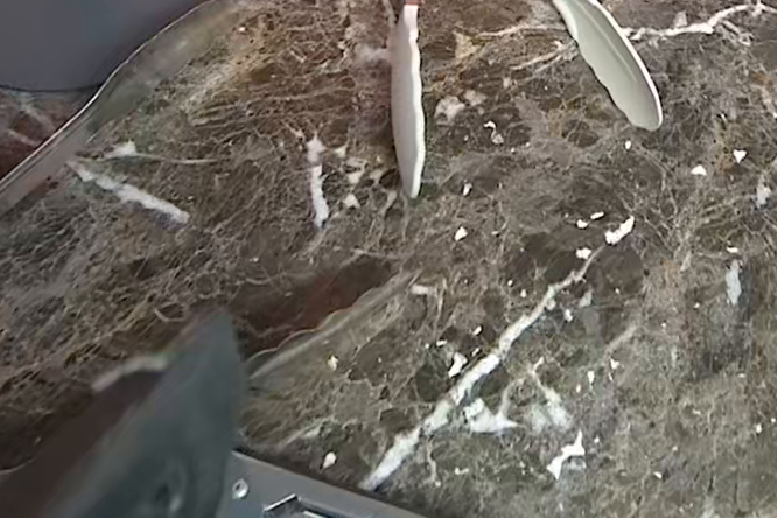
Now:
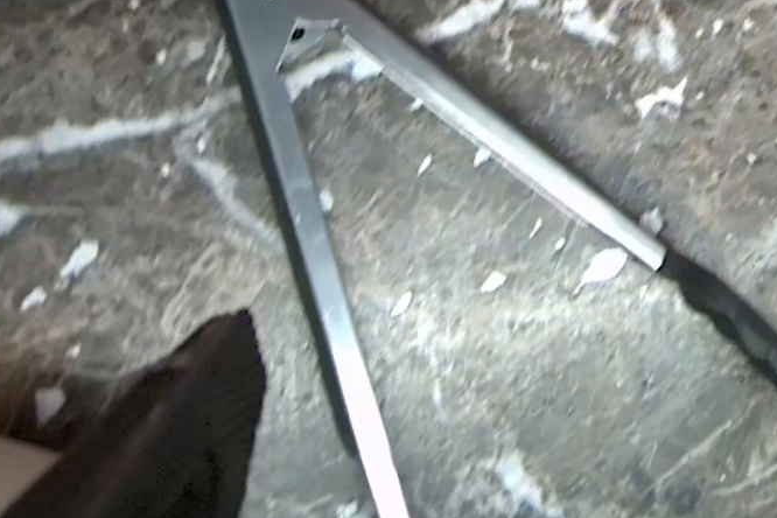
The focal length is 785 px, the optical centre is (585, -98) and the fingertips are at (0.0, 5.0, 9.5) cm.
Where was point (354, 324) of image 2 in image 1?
out of view
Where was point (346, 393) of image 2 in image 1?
out of view
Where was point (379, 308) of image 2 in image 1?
out of view
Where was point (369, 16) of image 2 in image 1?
[321, 484]
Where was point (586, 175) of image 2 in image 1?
out of view
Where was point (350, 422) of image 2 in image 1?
out of view
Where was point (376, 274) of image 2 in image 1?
out of view
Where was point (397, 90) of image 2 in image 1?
out of view
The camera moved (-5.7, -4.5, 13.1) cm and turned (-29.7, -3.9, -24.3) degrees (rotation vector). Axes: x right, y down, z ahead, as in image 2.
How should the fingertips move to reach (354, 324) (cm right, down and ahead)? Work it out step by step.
Match in image 1: out of view, so can't triangulate
Estimated depth: about 19.2 cm
Right of the camera: about -5.6 cm
Down from the camera: about 9.7 cm
Offset = (right, down, depth) - fingertips = (-5.6, 9.7, 19.2) - (0.0, 5.0, 9.5) = (-5.6, 4.7, 9.7) cm
Would closing now pinch that exact spot? no
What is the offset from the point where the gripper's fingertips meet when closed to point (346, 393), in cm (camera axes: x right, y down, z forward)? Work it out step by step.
Match in image 1: out of view, so can't triangulate
Estimated depth: about 18.9 cm
Right of the camera: about -5.7 cm
Down from the camera: about 11.1 cm
Offset = (right, down, depth) - fingertips = (-5.7, 11.1, 18.9) - (0.0, 5.0, 9.5) = (-5.7, 6.1, 9.4) cm
Would closing now pinch that exact spot? no
